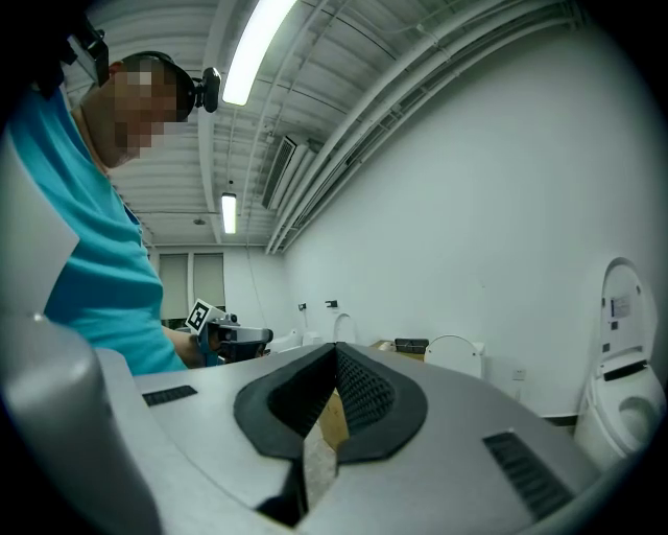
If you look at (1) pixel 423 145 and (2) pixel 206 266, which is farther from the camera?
(2) pixel 206 266

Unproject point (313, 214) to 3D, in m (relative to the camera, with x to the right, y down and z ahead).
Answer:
(-0.353, -0.810, 2.489)

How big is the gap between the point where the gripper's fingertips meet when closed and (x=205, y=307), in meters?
0.302

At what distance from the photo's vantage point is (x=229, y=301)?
10.563ft

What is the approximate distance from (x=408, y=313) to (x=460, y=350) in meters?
0.568

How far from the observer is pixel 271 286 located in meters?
3.766

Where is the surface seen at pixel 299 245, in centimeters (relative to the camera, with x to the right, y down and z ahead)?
(-75.7, -40.2, 322.1)

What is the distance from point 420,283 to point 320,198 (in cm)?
185.7

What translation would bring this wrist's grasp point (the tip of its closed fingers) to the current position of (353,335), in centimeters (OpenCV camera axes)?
(18.1, 63.8, 132.2)

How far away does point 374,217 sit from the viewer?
156.0 cm

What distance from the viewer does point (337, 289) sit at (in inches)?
83.38

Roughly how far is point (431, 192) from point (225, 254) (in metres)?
4.232

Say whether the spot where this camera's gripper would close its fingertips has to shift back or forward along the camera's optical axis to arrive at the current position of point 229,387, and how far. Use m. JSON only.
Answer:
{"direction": "back", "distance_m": 0.060}

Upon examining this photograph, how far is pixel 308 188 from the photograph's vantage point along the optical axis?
6.616 ft

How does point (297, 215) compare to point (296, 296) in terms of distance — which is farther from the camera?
point (296, 296)

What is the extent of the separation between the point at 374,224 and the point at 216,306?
3.768 m

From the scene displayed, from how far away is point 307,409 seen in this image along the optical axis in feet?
0.243

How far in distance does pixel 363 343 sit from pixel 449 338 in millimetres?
1109

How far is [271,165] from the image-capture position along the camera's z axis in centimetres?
182.4

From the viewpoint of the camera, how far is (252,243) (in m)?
3.637

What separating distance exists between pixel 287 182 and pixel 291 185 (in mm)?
69

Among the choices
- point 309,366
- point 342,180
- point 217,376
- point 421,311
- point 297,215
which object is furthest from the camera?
point 297,215

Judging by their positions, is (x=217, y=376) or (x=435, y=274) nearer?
(x=217, y=376)

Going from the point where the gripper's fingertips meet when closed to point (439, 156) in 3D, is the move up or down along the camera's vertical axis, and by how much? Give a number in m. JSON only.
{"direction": "up", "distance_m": 0.899}

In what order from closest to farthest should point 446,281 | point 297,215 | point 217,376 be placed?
point 217,376 → point 446,281 → point 297,215

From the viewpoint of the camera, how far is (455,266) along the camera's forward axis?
0.941 meters

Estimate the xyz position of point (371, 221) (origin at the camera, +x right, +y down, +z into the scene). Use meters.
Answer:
(0.376, -0.454, 1.596)
